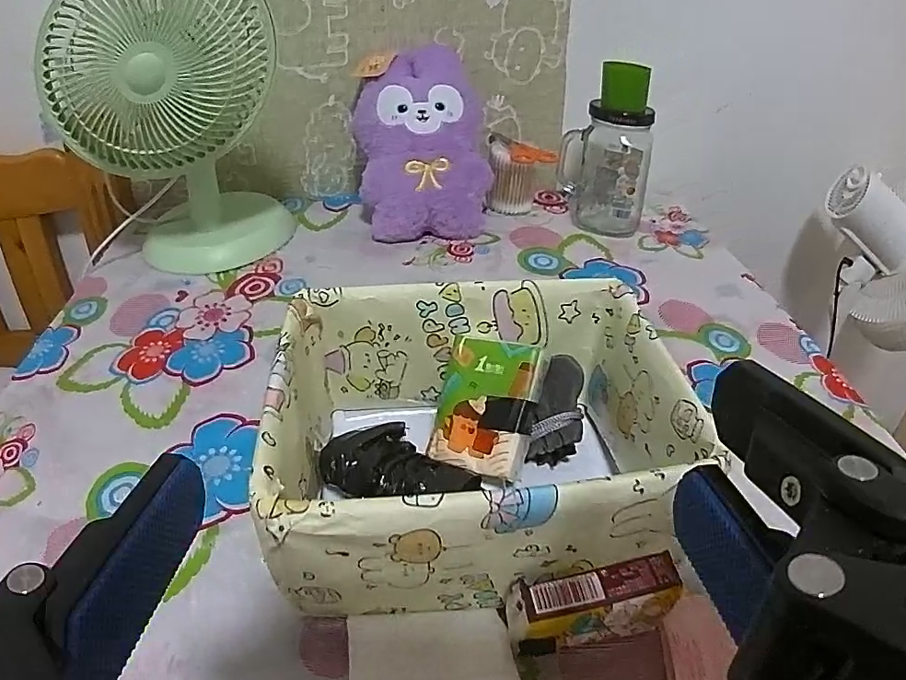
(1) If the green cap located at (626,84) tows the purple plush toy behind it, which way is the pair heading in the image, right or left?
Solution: Right.
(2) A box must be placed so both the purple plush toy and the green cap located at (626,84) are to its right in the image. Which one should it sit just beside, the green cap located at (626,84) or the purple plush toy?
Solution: The purple plush toy.
